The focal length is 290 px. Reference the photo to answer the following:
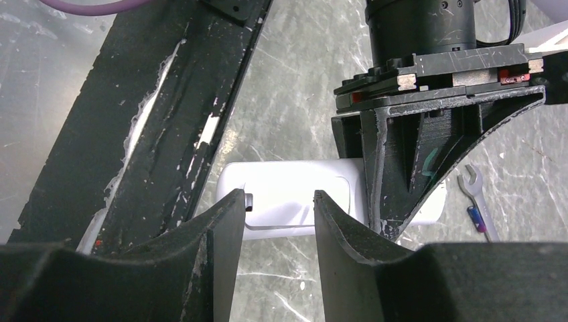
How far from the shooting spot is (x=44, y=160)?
0.23 m

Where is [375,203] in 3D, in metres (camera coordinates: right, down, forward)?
(0.047, 0.024, 0.160)

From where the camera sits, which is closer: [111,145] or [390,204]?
[390,204]

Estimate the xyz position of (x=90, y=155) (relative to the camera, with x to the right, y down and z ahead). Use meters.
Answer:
(-0.168, -0.003, 0.243)

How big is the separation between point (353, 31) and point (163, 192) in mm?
298

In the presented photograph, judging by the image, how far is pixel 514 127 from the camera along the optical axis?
49.6 centimetres

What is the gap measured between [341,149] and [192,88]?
0.17m

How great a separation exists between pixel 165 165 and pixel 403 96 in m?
0.22

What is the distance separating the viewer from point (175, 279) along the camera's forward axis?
6.0 cm

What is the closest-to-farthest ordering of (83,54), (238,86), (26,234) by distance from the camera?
(26,234) → (83,54) → (238,86)

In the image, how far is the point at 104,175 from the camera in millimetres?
246

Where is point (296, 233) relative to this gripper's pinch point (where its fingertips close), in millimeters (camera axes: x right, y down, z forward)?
(10, 24, 17)

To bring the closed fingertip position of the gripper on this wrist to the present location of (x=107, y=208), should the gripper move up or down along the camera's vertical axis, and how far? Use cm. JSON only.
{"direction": "down", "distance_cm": 2.3}

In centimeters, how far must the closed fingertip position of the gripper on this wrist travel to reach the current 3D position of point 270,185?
1.3

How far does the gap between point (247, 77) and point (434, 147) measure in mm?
212

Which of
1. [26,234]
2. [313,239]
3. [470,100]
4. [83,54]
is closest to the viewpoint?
[470,100]

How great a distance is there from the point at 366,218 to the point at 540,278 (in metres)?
0.14

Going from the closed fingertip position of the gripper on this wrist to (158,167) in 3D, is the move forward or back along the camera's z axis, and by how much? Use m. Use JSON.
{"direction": "forward", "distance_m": 0.118}

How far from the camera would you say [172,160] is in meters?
0.27

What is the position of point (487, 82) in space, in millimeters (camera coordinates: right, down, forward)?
(106, -41, 154)

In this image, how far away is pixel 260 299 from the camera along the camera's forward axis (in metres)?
0.30

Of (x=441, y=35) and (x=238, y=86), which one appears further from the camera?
(x=238, y=86)

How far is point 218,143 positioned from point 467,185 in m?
0.36

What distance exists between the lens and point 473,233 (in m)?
0.43

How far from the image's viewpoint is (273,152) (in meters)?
0.32

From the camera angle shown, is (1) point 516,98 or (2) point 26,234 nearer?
(1) point 516,98

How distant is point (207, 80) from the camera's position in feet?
0.96
